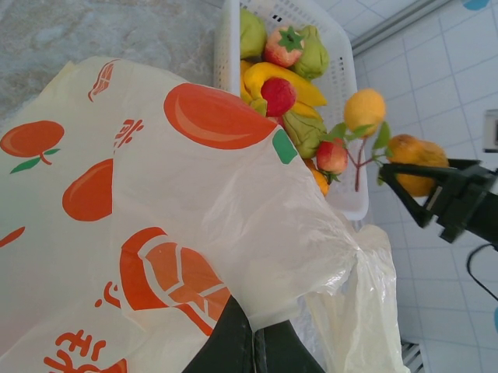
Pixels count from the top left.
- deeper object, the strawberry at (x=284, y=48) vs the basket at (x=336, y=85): the basket
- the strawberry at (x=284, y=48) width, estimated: 51 millimetres
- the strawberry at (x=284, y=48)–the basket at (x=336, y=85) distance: 165 millimetres
